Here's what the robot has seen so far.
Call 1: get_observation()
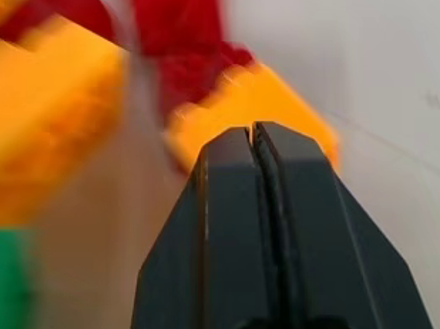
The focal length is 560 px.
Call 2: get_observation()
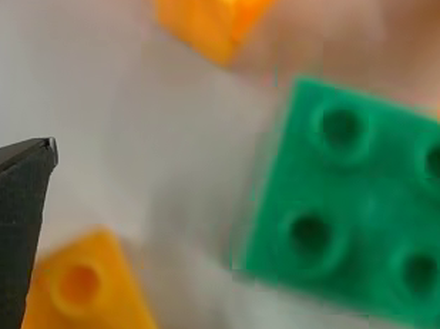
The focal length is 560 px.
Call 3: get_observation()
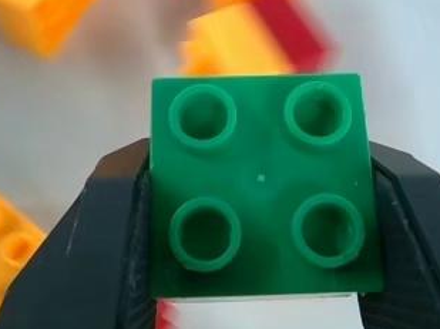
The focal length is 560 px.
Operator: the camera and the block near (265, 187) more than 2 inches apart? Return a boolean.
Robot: True
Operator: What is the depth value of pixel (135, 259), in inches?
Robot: 2.7 inches
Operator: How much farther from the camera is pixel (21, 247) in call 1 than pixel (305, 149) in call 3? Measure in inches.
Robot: 1.0 inches
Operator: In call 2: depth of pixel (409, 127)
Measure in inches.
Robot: 3.5 inches
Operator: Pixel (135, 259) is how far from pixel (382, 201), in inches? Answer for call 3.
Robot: 1.4 inches
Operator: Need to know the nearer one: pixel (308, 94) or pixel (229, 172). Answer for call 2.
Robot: Pixel (308, 94)
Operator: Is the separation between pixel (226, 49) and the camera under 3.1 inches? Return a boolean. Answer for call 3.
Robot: False
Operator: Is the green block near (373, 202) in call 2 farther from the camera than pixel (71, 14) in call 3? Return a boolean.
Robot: False
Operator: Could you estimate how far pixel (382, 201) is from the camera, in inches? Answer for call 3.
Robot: 3.1 inches
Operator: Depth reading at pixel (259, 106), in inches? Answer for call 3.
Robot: 3.4 inches
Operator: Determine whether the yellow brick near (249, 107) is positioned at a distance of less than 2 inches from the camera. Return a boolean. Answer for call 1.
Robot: False
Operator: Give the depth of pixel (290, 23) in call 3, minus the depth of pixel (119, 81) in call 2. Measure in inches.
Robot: 2.2 inches
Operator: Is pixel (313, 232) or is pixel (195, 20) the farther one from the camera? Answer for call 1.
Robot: Pixel (195, 20)
